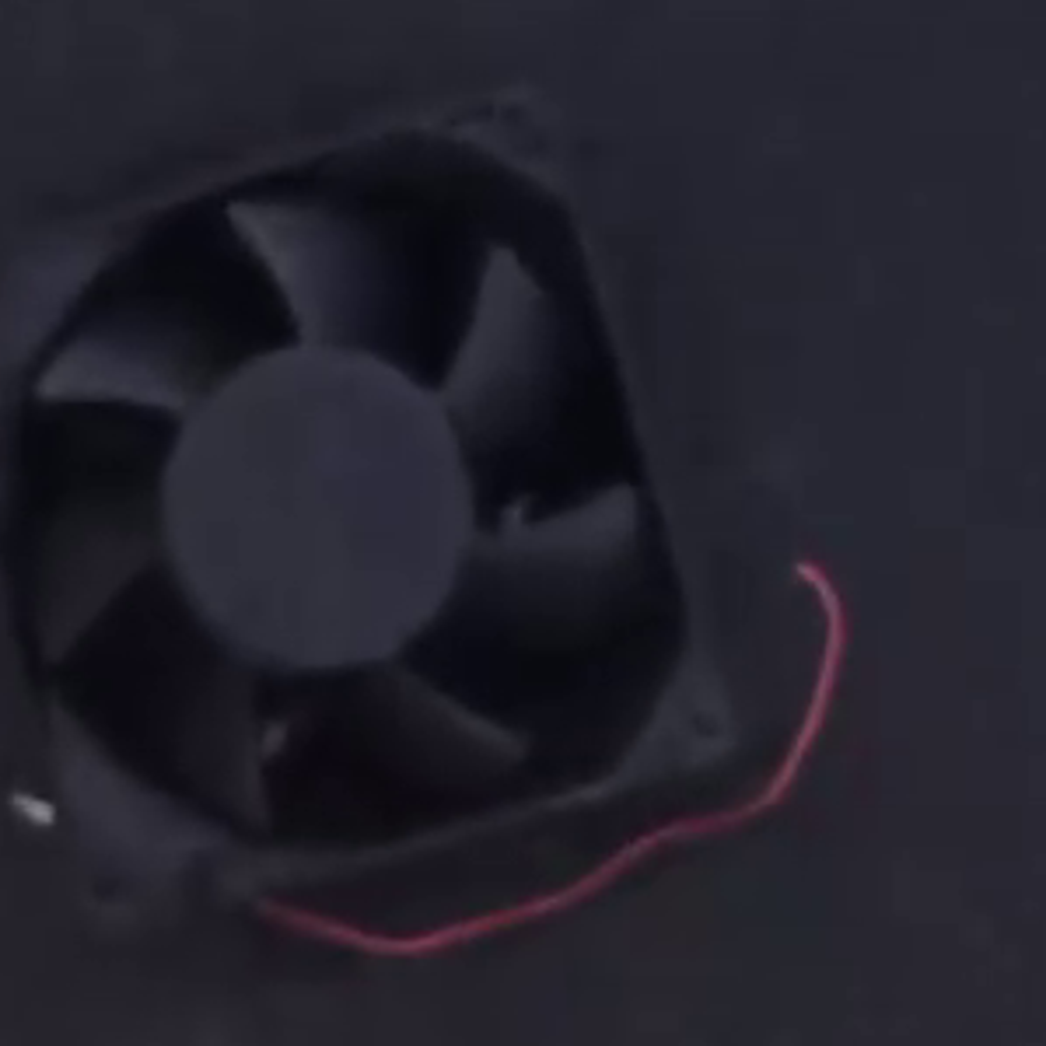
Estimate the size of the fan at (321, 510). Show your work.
Real size ≈ 9.7 cm
Opposite edges: (231, 183), (414, 847)
Size in the image = √((414 - 231)² + (847 - 183)²) = 689 px
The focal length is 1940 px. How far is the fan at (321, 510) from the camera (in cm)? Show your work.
Distance = focal length · real size / size in the image = 1940 · 9.7 / 689 = 27.3 cm
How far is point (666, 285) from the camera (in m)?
0.286
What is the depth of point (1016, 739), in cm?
28.4
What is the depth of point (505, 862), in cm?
28.7
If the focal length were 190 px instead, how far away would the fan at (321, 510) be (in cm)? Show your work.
Distance = focal length · real size / size in the image = 190 · 9.7 / 689 = 2.7 cm
